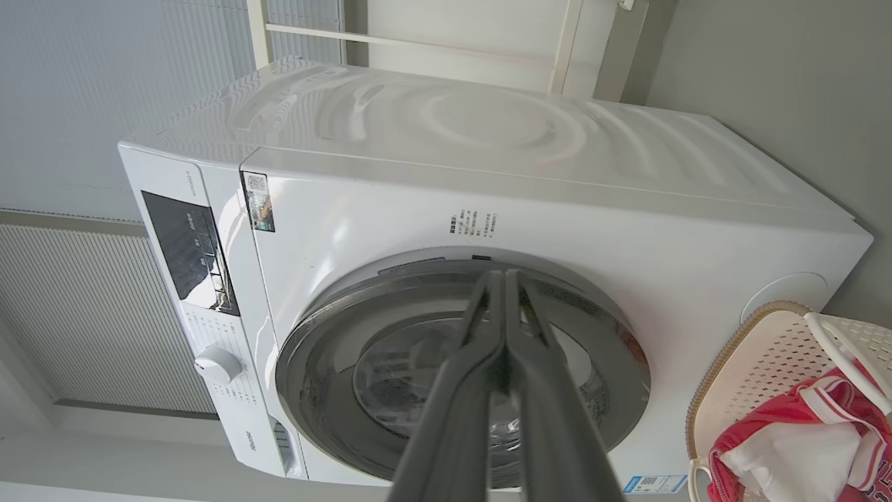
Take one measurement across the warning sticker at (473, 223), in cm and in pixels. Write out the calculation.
Physical size: about 4.7 cm
Endpoints: (450, 220), (495, 226)
Size in the image = sqrt((495 - 450)^2 + (226 - 220)^2) = 45 px
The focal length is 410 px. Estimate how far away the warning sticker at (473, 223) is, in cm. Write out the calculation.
Depth = focal length * physical size / size in the image = 410 * 4.7 / 45 = 42.8 cm
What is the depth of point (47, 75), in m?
1.154
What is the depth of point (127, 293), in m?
1.559
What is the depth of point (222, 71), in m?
1.187
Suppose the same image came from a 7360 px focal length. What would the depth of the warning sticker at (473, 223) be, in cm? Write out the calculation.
Depth = focal length * physical size / size in the image = 7360 * 4.7 / 45 = 768.7 cm
